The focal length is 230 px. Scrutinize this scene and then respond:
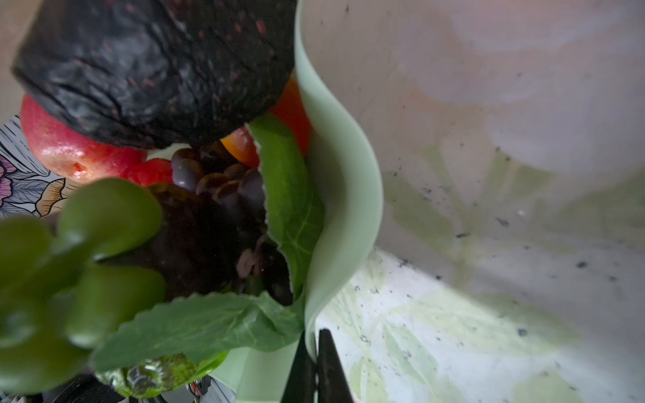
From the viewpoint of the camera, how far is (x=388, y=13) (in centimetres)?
10.3

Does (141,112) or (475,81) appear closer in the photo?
(141,112)

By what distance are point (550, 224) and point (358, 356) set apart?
122 mm

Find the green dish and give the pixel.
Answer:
(342, 209)

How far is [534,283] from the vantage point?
0.291 ft

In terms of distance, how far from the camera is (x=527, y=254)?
3.47 inches

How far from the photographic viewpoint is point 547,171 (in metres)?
0.081

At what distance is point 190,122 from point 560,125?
11.9 centimetres

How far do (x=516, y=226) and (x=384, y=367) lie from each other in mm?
104

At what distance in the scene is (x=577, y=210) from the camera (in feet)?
0.256

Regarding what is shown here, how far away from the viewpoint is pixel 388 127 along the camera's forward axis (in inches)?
4.40

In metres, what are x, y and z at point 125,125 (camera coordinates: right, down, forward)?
(-0.051, -0.022, 0.060)

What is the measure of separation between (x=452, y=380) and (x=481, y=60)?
0.137 meters

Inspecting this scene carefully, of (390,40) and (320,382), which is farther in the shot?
(390,40)

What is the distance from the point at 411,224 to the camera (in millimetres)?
113

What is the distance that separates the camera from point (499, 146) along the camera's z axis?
8.8 centimetres

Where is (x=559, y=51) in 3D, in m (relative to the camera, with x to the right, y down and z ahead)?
(0.080, -0.050, 0.075)

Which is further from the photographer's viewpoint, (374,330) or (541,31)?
(374,330)
